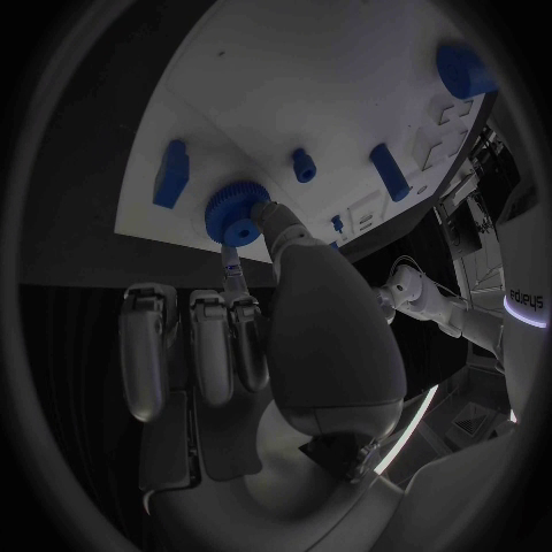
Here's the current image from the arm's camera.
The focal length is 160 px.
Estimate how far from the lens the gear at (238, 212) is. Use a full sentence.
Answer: In this image, the depth of the gear at (238, 212) is roughly 12.0 centimetres.
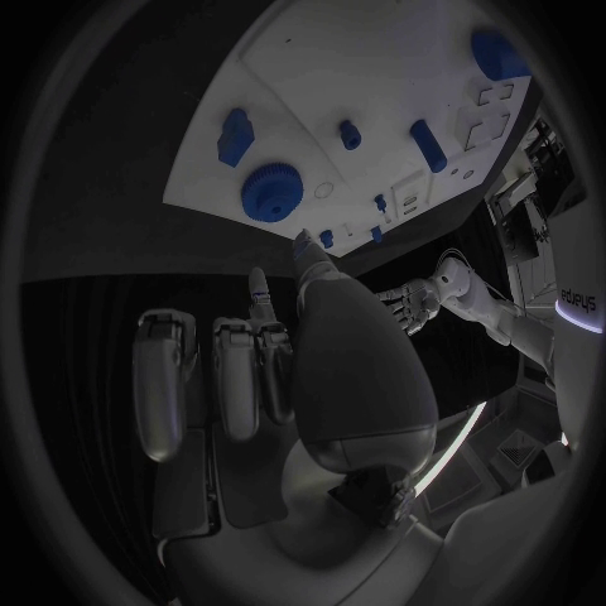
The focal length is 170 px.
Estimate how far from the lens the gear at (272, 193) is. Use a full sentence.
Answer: In this image, the depth of the gear at (272, 193) is roughly 13.6 centimetres.
